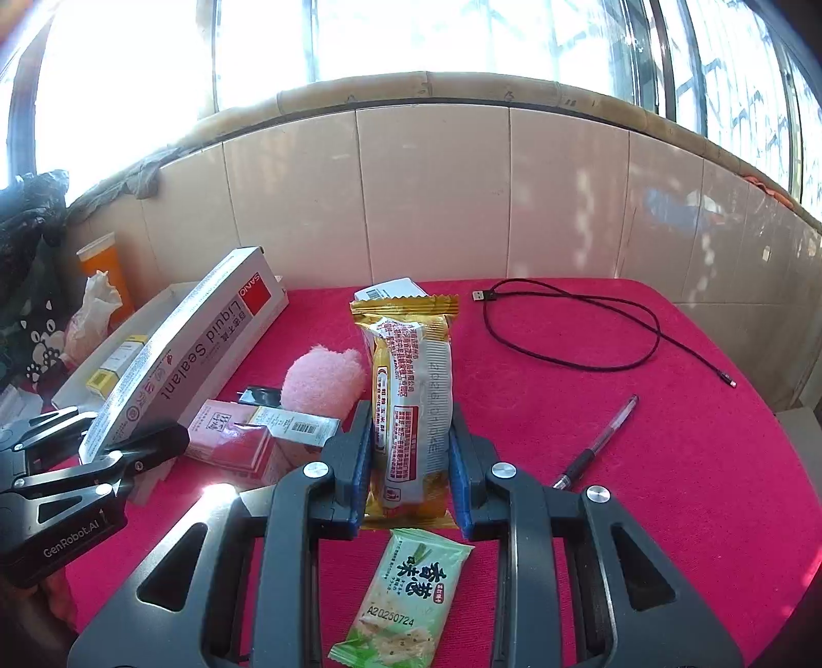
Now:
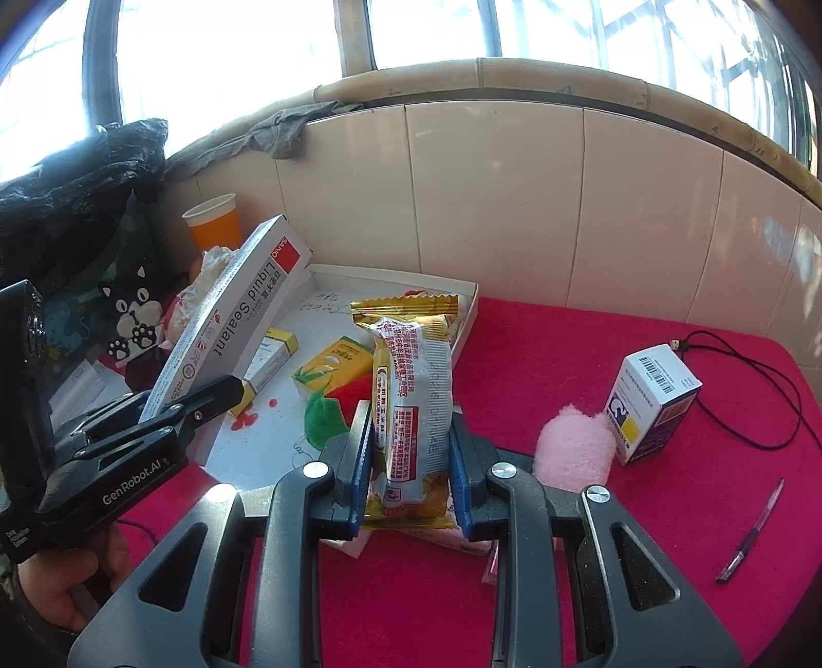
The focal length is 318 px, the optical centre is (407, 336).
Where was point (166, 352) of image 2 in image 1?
[65, 365]
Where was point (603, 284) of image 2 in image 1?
[400, 258]
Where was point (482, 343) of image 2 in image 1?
[285, 322]
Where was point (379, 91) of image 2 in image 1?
[210, 133]
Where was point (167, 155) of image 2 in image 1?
[68, 203]
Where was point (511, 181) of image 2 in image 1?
[301, 186]
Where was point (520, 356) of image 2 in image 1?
[313, 327]
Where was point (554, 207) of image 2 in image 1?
[339, 200]
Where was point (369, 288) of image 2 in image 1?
hidden
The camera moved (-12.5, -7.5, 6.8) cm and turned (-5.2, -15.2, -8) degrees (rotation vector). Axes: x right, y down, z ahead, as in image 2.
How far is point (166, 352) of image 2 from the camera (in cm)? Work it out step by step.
In image 1: (65, 365)
Lens distortion: too large to triangulate
Estimated depth ≈ 33.8 cm
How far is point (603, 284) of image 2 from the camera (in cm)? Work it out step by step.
In image 1: (400, 258)
Lens distortion: too large to triangulate
Estimated depth ≈ 34.0 cm
